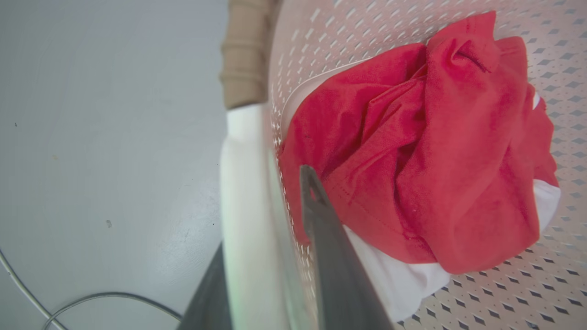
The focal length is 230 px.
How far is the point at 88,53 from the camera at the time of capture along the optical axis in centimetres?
21.7
